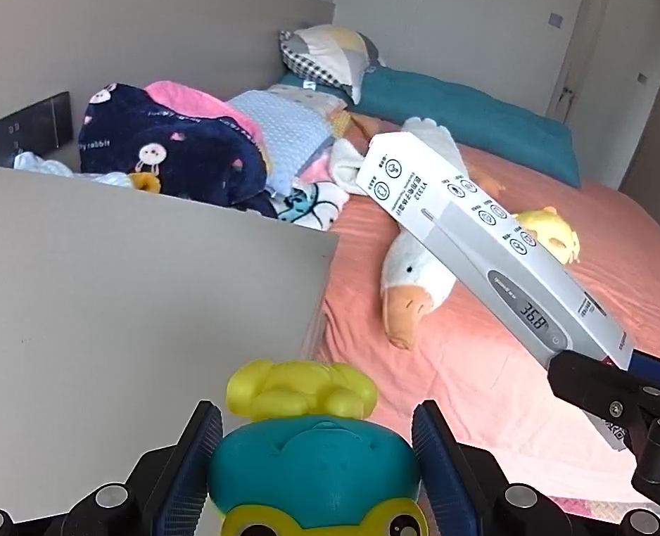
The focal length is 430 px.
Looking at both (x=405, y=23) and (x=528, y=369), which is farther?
(x=405, y=23)

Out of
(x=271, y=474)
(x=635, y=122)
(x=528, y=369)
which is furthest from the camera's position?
(x=635, y=122)

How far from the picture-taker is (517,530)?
6.3 centimetres

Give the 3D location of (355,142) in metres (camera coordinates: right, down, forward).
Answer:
(0.090, -0.438, 1.468)

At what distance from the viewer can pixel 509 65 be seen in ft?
8.197

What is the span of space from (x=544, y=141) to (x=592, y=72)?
2.492 meters

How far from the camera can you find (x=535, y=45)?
2.385 meters

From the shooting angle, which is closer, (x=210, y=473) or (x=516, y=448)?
(x=210, y=473)

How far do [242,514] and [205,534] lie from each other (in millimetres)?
108

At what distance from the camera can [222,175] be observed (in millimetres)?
554

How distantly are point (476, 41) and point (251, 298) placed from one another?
282.2 centimetres

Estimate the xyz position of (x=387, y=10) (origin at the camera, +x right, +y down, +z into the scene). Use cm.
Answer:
(37.1, -166.3, 242.7)

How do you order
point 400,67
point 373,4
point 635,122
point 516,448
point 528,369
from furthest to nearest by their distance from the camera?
point 635,122 → point 400,67 → point 373,4 → point 516,448 → point 528,369

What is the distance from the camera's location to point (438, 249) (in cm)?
17.6

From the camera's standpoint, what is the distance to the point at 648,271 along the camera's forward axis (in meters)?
1.198

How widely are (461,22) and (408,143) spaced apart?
9.272 feet

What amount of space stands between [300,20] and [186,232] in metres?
1.856

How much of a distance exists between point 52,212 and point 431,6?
275.3 centimetres

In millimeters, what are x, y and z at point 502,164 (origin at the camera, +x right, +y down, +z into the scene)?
(698, -433, 1647)

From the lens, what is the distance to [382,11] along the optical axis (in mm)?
2434

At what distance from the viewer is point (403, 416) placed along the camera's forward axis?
857mm

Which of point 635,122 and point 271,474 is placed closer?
point 271,474

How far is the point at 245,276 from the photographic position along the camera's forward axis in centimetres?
31.5
